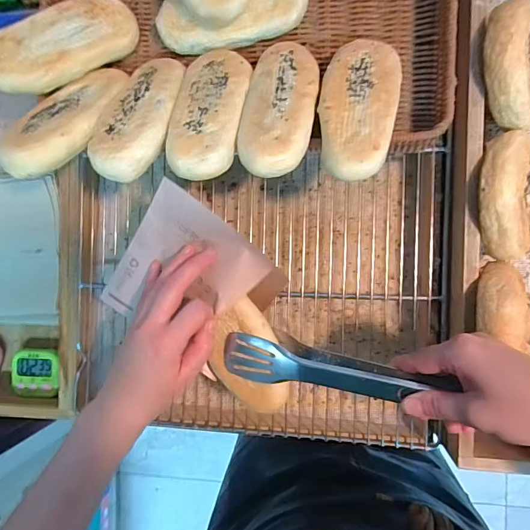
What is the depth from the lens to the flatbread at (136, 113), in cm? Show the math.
Edges: (160, 58), (112, 181)
Physical size across the view: about 12.3 cm
Size in the image = sqrt((160 - 112)^2 + (181 - 58)^2) = 132 px
Focal length: about 410 px
Depth = focal length * physical size / size in the image = 410 * 12.3 / 132 = 38.2 cm
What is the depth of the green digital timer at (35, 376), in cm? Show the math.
Edges: (35, 348), (35, 397)
Physical size across the view: about 6.1 cm
Size in the image = 397 - 348 = 49 px
Depth = focal length * physical size / size in the image = 410 * 6.1 / 49 = 51.0 cm
